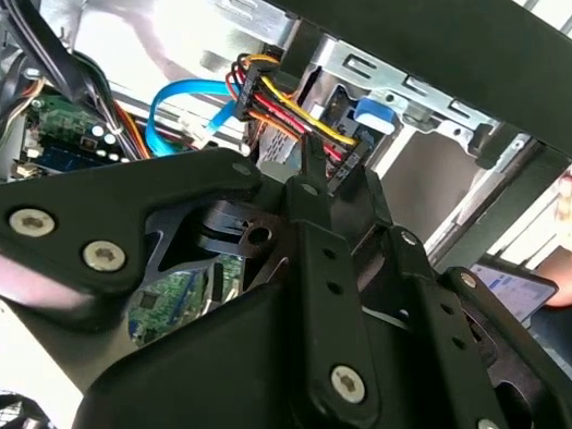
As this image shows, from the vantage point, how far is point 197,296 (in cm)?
37.6

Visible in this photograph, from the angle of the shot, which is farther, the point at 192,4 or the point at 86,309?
the point at 192,4

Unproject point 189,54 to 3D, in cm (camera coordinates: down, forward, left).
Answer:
(-11.5, 31.0, 7.0)

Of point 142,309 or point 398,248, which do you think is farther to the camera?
point 142,309

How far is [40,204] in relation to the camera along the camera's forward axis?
7.5 centimetres

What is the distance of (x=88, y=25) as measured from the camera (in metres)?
0.294

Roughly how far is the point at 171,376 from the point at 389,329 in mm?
49

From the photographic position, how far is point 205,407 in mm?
62

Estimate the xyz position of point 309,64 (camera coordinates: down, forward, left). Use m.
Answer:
(-0.053, 0.150, -0.008)

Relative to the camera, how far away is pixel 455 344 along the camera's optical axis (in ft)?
0.281

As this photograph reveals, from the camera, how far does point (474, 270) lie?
17.84 inches

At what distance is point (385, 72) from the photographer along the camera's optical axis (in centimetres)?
15.2

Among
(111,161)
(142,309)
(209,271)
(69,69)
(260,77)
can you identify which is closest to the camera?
(260,77)

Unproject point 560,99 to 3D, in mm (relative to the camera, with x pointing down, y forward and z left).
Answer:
(-44, 157, -104)

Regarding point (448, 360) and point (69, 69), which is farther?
point (69, 69)

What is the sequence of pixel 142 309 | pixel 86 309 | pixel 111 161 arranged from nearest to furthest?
pixel 86 309 < pixel 111 161 < pixel 142 309

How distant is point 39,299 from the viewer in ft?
0.224

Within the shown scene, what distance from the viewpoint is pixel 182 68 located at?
1.037ft

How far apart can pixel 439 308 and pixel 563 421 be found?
1.23 inches

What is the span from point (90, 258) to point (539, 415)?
94 millimetres

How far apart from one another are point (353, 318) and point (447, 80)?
108 mm

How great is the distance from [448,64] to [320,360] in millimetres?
121

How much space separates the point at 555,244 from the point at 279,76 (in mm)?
434
